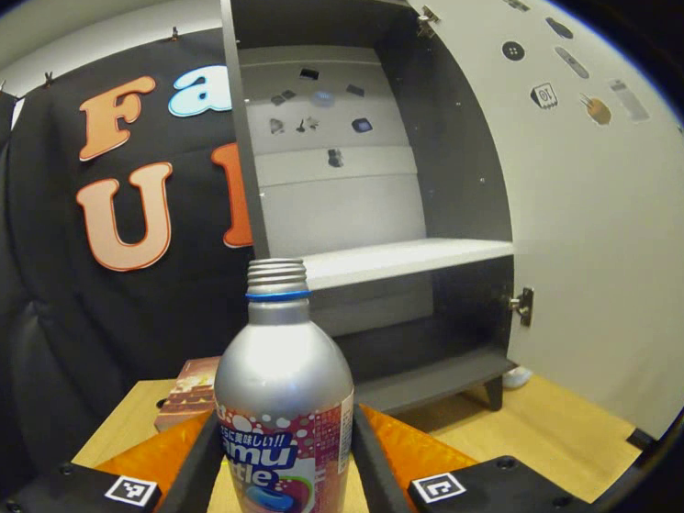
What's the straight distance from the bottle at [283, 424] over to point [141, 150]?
Around 0.876m
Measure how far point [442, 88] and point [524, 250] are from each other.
Around 0.372m
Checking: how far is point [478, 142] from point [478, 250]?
Around 0.223m
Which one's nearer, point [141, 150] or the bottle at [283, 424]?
The bottle at [283, 424]
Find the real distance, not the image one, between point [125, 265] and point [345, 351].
Around 0.628m
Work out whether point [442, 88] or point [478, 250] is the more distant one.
Point [442, 88]
